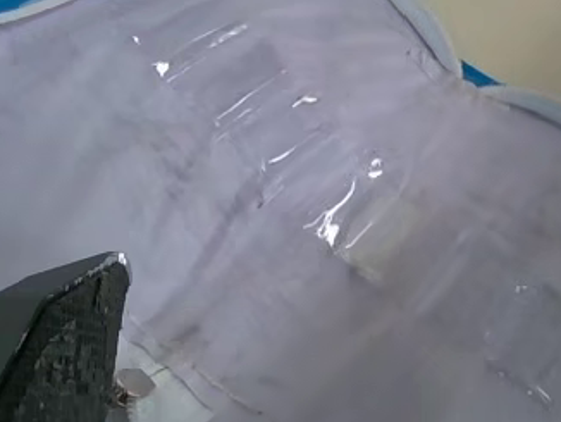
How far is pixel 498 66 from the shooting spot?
0.710 feet

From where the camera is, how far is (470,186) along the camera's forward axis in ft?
0.588

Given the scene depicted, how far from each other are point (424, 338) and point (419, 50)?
9.3cm

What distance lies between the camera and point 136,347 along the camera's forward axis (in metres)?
0.128

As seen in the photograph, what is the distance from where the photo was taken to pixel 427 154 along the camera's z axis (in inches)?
7.18

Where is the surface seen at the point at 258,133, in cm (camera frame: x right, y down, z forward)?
(-0.5, -1.9, 16.3)

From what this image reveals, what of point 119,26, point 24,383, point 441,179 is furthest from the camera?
point 441,179

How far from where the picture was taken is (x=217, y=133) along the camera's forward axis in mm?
157

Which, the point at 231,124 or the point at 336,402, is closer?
the point at 336,402

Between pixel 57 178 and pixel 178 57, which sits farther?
pixel 178 57

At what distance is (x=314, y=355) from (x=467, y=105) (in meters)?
0.096

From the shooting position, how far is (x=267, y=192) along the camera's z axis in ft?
0.516

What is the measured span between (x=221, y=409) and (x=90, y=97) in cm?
6.9

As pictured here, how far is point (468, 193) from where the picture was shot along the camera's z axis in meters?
0.177

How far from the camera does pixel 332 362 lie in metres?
0.140

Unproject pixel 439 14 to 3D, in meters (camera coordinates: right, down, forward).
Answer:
(0.054, -0.067, 0.229)

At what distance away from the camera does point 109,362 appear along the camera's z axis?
91 millimetres

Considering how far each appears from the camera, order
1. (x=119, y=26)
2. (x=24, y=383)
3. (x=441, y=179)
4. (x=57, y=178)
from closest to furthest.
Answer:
(x=24, y=383) < (x=57, y=178) < (x=119, y=26) < (x=441, y=179)

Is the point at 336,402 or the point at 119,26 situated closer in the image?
the point at 336,402

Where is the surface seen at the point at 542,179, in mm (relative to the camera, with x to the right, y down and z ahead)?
(72, -9, 186)

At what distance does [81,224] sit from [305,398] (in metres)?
0.055

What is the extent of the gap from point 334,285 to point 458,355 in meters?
0.031
